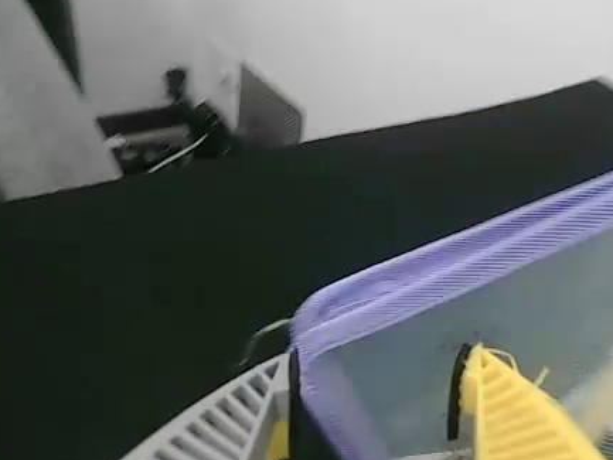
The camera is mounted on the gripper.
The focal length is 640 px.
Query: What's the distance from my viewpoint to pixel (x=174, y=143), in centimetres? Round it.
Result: 180 centimeters
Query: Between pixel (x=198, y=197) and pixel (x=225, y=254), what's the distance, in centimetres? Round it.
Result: 6 centimeters
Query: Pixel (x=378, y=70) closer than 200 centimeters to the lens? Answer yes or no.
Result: Yes
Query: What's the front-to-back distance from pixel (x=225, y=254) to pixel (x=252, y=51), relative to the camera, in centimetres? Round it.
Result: 109 centimeters
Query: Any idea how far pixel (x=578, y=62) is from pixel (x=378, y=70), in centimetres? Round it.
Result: 41 centimeters
